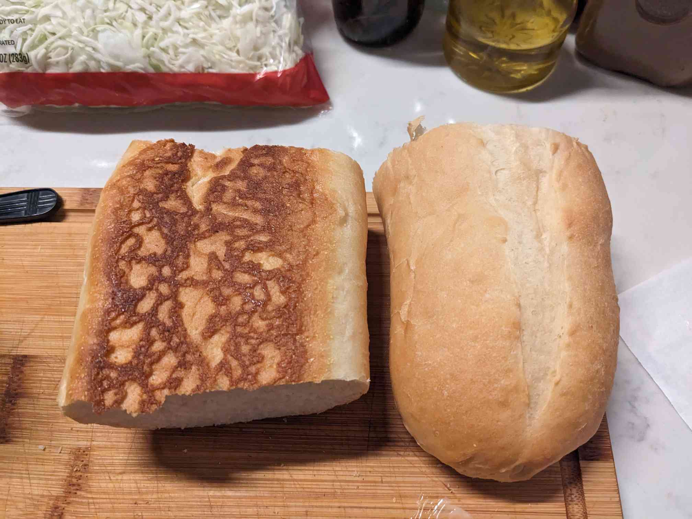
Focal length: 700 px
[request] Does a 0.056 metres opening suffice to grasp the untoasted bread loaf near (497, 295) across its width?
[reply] No
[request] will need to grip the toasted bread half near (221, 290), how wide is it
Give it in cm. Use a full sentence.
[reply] Edge to edge, the toasted bread half near (221, 290) spans 14.0 centimetres.
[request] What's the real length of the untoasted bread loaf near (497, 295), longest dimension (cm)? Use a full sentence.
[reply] Measured end to end, the untoasted bread loaf near (497, 295) is approximately 15.1 centimetres.
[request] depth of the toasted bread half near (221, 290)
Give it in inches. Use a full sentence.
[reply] The toasted bread half near (221, 290) is at a depth of 12.1 inches.
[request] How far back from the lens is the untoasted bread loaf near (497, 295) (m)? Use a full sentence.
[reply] The untoasted bread loaf near (497, 295) has a depth from the camera of 0.292 metres.
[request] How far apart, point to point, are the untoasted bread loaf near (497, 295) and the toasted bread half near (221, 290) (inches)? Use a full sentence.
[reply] The real-world distance between the untoasted bread loaf near (497, 295) and the toasted bread half near (221, 290) is approximately 4.7 inches.
